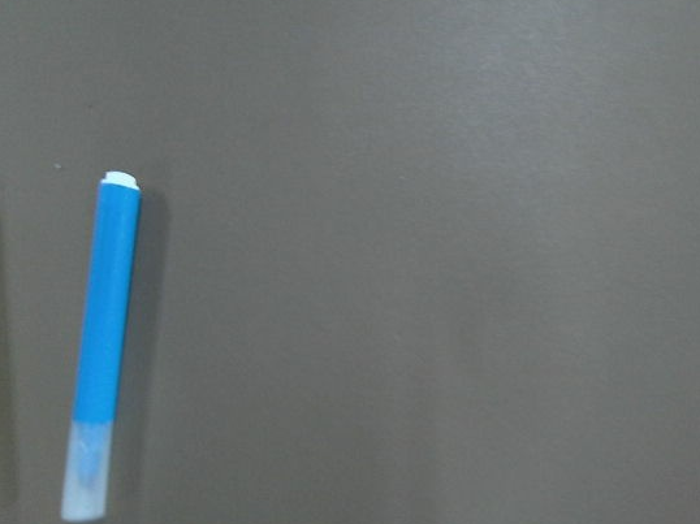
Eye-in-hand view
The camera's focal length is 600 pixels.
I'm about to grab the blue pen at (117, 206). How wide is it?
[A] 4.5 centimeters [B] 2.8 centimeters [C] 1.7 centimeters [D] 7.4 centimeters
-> C
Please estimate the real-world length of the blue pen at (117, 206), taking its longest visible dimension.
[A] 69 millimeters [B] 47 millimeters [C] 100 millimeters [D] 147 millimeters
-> D
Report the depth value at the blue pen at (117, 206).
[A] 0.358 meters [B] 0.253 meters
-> B
